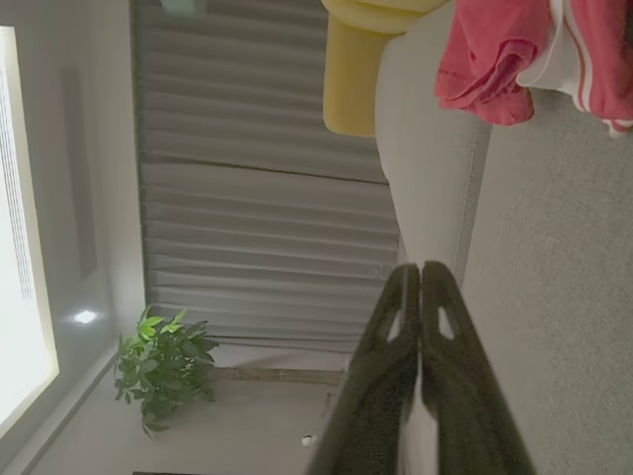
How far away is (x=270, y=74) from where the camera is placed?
3.800m

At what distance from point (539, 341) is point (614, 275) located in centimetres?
7.4

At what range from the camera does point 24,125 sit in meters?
3.129

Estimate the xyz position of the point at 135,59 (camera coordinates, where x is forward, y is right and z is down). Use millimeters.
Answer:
(3822, -1284, -1296)

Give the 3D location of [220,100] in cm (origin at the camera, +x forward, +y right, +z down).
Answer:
(389.6, -70.9, -104.3)

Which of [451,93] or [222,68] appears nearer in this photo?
[451,93]

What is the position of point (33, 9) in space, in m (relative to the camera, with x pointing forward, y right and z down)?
(3.182, -1.644, -1.349)

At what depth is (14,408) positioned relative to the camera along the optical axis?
10.946ft

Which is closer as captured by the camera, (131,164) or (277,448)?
(277,448)

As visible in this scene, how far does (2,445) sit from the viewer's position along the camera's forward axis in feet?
10.581

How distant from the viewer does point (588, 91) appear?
0.603ft

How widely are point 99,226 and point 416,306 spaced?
4.339 meters

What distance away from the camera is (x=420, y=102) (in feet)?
3.094

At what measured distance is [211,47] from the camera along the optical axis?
12.381 feet

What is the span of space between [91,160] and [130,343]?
1.370 metres

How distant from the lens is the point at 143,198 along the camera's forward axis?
13.735 feet

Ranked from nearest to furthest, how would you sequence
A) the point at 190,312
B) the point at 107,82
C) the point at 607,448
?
the point at 607,448 → the point at 107,82 → the point at 190,312

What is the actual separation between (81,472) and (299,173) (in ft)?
8.079

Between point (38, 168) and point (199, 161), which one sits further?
point (199, 161)

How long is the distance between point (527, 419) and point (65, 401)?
4.053m

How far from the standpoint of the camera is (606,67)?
0.161 metres

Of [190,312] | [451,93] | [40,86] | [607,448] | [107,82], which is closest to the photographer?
[607,448]

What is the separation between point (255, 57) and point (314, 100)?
0.519 m
